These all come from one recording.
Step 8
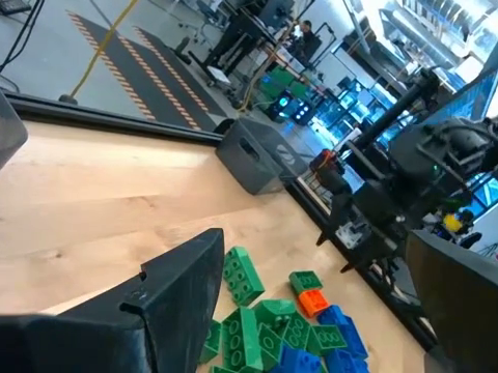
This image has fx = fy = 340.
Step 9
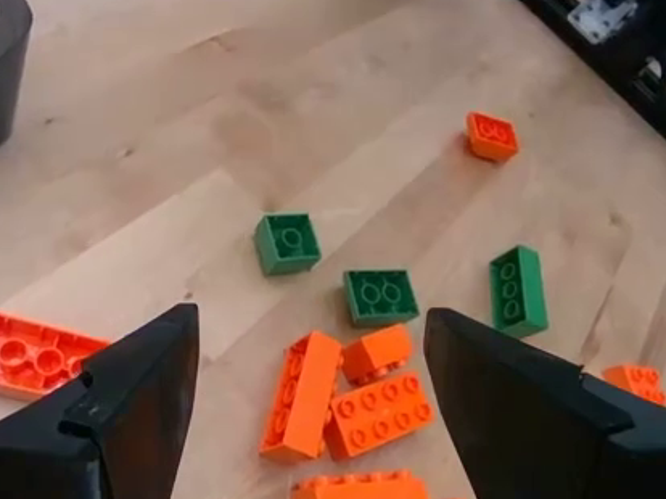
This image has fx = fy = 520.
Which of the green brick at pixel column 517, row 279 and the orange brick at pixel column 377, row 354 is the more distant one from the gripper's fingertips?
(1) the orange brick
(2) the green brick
2
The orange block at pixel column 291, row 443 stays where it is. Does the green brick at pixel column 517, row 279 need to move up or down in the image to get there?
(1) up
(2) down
2
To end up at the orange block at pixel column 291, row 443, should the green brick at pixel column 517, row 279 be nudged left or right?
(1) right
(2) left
2
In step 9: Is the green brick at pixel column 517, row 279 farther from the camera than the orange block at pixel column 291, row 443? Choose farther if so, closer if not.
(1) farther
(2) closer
1
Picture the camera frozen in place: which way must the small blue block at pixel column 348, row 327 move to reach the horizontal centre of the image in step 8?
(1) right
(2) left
2
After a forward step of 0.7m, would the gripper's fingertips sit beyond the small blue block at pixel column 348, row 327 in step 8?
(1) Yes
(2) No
1
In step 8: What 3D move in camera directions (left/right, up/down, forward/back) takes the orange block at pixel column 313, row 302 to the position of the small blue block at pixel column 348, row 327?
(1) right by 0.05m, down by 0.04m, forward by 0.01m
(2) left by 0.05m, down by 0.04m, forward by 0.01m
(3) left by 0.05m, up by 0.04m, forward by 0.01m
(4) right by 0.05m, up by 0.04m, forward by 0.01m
1
